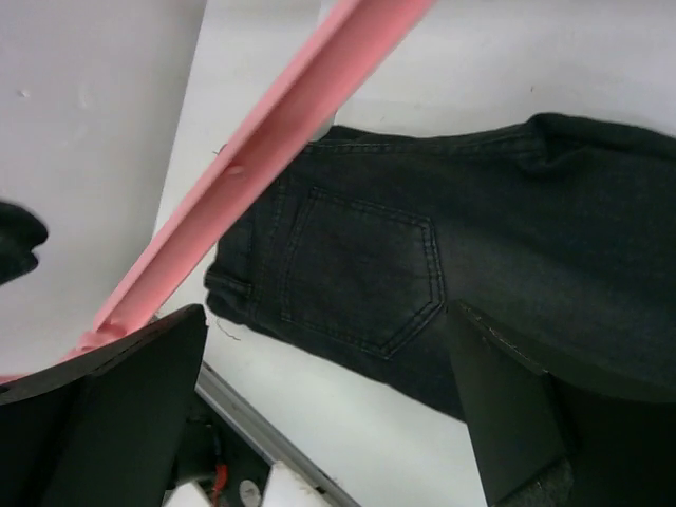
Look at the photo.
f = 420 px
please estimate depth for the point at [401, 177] 304mm
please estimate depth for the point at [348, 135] 359mm
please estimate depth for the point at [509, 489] 94mm
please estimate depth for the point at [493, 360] 102mm
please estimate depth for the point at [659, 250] 216mm
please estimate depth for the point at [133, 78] 553mm
